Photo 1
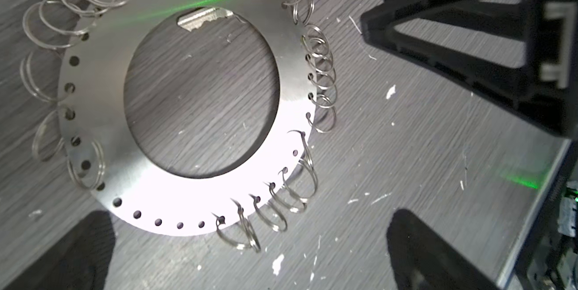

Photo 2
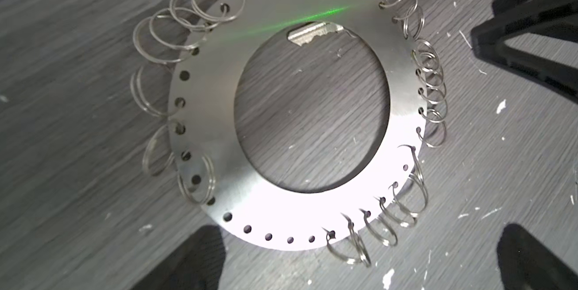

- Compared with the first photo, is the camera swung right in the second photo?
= no
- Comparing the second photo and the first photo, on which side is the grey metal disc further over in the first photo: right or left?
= left
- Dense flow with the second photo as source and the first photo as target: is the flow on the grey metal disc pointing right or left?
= left
